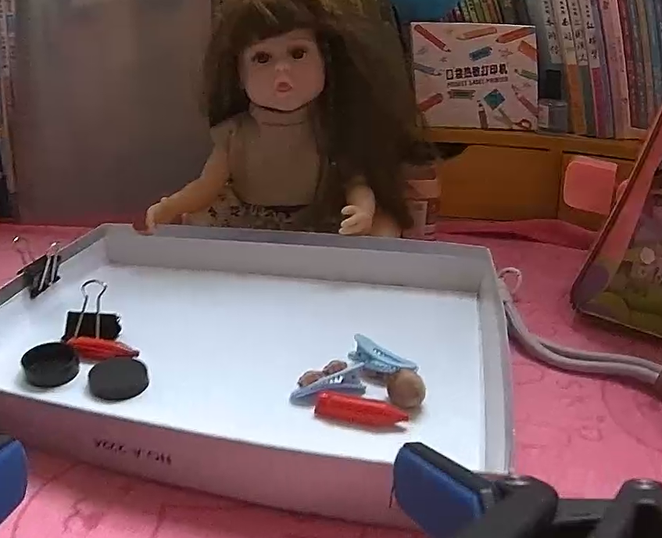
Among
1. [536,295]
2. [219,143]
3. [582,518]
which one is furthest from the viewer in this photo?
[219,143]

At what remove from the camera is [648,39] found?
492 mm

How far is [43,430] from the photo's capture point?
0.768 feet

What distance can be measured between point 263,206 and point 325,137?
0.265ft

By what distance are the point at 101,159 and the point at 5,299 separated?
254 mm

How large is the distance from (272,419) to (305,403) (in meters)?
0.021

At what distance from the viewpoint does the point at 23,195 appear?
55.5 cm

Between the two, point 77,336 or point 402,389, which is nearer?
point 402,389

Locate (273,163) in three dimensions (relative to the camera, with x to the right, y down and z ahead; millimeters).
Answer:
(-45, -86, 466)

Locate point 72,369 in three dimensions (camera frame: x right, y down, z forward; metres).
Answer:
(-0.143, 0.056, 0.298)

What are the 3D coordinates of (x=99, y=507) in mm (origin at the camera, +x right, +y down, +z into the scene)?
(-94, 101, 216)

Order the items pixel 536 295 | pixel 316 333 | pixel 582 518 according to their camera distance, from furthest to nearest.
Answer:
pixel 536 295, pixel 316 333, pixel 582 518

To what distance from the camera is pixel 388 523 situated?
0.698 feet

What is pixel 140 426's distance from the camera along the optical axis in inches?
8.60

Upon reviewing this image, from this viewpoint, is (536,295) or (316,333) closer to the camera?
(316,333)

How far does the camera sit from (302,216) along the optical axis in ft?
1.562

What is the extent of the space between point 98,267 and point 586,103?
46.5cm

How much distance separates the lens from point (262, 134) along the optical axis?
1.523 ft

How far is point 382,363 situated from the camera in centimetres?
30.9

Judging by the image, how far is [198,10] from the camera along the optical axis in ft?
1.690

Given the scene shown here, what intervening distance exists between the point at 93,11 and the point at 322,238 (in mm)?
350

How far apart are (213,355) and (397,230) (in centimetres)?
19.7

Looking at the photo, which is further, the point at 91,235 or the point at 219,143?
the point at 219,143
